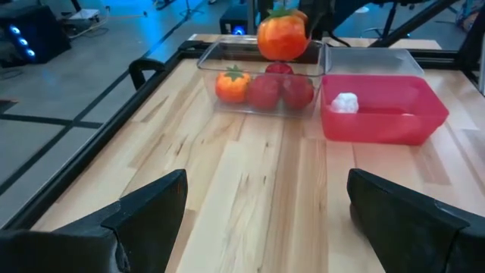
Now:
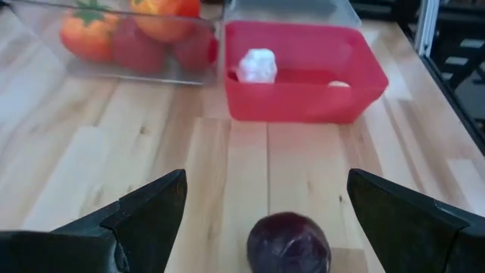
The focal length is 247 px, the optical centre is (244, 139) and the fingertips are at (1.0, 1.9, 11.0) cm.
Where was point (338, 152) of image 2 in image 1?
[410, 166]
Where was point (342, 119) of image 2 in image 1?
[412, 142]
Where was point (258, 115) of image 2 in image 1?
[346, 136]
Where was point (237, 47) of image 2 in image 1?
[329, 92]
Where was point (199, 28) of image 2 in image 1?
[302, 81]
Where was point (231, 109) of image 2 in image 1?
[325, 132]
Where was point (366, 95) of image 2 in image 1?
[430, 123]
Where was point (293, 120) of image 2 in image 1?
[372, 141]
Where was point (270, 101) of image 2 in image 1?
[355, 126]
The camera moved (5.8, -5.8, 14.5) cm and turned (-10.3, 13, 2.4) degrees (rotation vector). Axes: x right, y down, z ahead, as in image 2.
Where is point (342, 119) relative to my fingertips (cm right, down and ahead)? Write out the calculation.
Same point in image 1: (412, 142)
Lens distortion: small
Without the rotation = (412, 142) rotated by (10.3, -13, -2.4) degrees = (341, 94)
Parallax in y = 94 - 119 = -25 px
Pixels from centre = 94 - 139 = -45 px
Depth = (focal length · move down - pixels from centre · move ahead) / parallax = (247 · (-5.8) - (-45) · 14.5) / (-25) = (-1432.6 - (-652.5)) / (-25) = -780.1 / (-25) = 31.2 cm
Right of the camera = (x - centre x) · depth / focal length = (342 - 244) · 31.2 / 247 = 12.4 cm
Down from the camera = (y - centre y) · depth / focal length = (119 - 139) · 31.2 / 247 = -2.5 cm
Offset = (right, down, depth) - fingertips = (12.4, -2.5, 31.2) - (1.0, 1.9, 11.0) = (11.4, -4.4, 20.2) cm
Would closing now pinch that exact spot? no
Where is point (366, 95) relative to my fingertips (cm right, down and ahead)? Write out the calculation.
Same point in image 1: (430, 123)
Lens distortion: small
Without the rotation = (430, 123) rotated by (10.3, -13, -2.4) degrees = (356, 76)
Parallax in y = 76 - 95 = -19 px
Pixels from centre = 76 - 139 = -63 px
Depth = (focal length · move down - pixels from centre · move ahead) / parallax = (247 · (-5.8) - (-63) · 14.5) / (-19) = (-1432.6 - (-913.5)) / (-19) = -519.1 / (-19) = 27.3 cm
Right of the camera = (x - centre x) · depth / focal length = (366 - 244) · 27.3 / 247 = 13.5 cm
Down from the camera = (y - centre y) · depth / focal length = (95 - 139) · 27.3 / 247 = -4.9 cm
Offset = (right, down, depth) - fingertips = (13.5, -4.9, 27.3) - (1.0, 1.9, 11.0) = (12.5, -6.8, 16.3) cm
Would closing now pinch that exact spot? no
